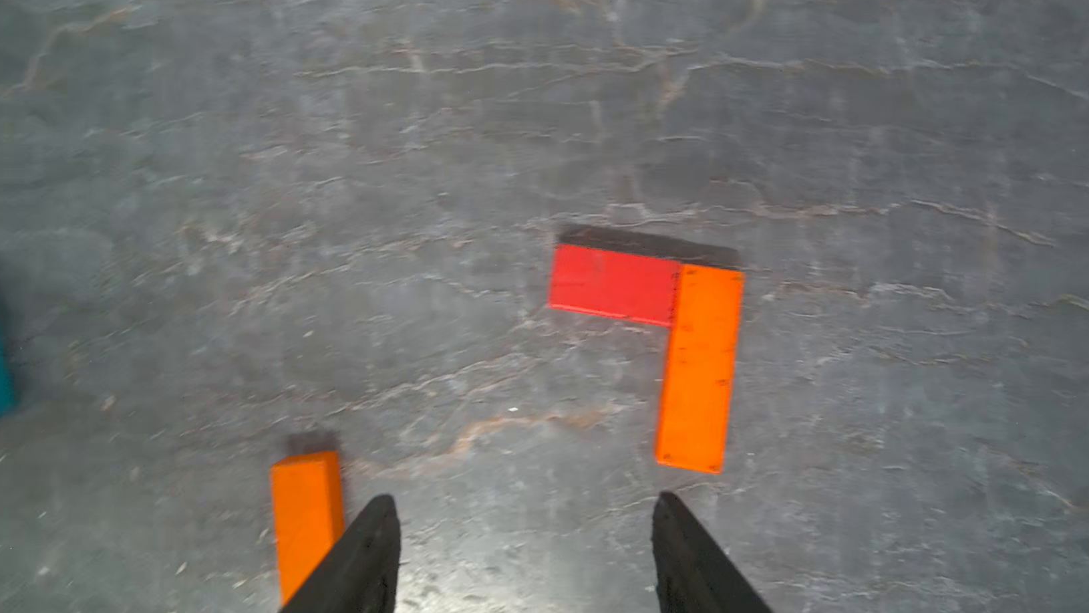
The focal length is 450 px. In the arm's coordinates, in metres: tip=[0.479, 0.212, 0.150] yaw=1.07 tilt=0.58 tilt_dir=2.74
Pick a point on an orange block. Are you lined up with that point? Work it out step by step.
Orange block: at (709, 289)
Where the gripper would land: (546, 413)
Error right in the image ≈ 0.080 m
Error up in the image ≈ 0.060 m
Image right, in the arm's axes = (cos(yaw), sin(yaw)) = (cos(1.07), sin(1.07)) = (0.480, 0.877)
Image up, in the arm's axes = (-sin(yaw), cos(yaw)) = (-0.877, 0.480)
Move = error right × image right + error up × image up = 0.080 × (0.480, 0.877) + 0.060 × (-0.877, 0.480) = (-0.014, 0.099) m
New position = tip + move = (0.479, 0.212) + (-0.014, 0.099) = (0.465, 0.311) m
Distance to move = √((-0.014)² + 0.099²) = 0.100 m
Lined up (within 0.02 m)? 0.100 ≥ 0.02, so no
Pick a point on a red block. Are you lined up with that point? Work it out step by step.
Red block: at (602, 283)
Where the gripper would land: (546, 413)
Error right in the image ≈ 0.028 m
Error up in the image ≈ 0.062 m
Image right, in the arm's axes = (cos(yaw), sin(yaw)) = (cos(1.07), sin(1.07)) = (0.480, 0.877)
Image up, in the arm's axes = (-sin(yaw), cos(yaw)) = (-0.877, 0.480)
Move = error right × image right + error up × image up = 0.028 × (0.480, 0.877) + 0.062 × (-0.877, 0.480) = (-0.041, 0.054) m
New position = tip + move = (0.479, 0.212) + (-0.041, 0.054) = (0.438, 0.266) m
Distance to move = √((-0.041)² + 0.054²) = 0.068 m
Lined up (within 0.02 m)? 0.068 ≥ 0.02, so no
